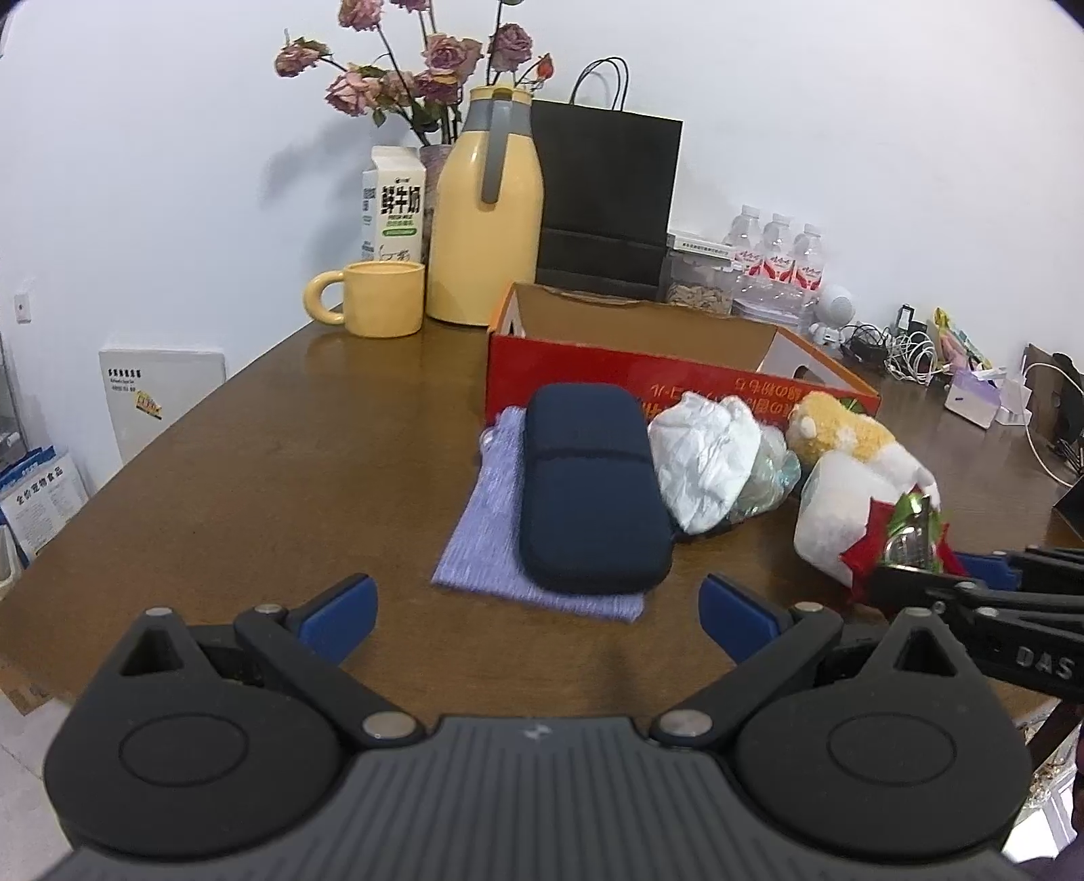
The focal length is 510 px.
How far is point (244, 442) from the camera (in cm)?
31.6
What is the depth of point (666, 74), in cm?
65.6
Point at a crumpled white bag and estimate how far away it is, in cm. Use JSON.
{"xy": [705, 454], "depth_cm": 27.9}
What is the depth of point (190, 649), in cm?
6.8
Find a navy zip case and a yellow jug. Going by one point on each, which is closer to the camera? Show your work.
Navy zip case: pixel (589, 488), depth ≈ 25.0 cm
Yellow jug: pixel (489, 224), depth ≈ 55.7 cm
Depths: 25.0 < 55.7
Closer: navy zip case
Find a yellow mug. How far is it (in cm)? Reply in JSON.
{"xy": [378, 298], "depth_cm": 52.3}
